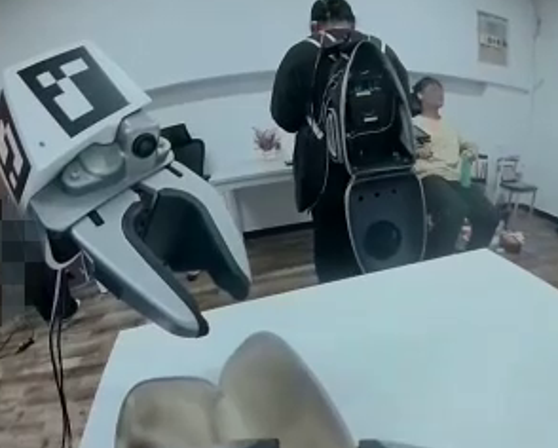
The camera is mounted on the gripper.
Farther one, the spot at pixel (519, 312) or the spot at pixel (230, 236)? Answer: the spot at pixel (519, 312)
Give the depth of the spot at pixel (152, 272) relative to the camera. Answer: about 6.0 inches
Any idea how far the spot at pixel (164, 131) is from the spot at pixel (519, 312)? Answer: about 100.1 inches
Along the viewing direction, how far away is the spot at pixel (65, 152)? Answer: about 5.3 inches
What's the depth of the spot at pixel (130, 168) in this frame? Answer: about 6.9 inches
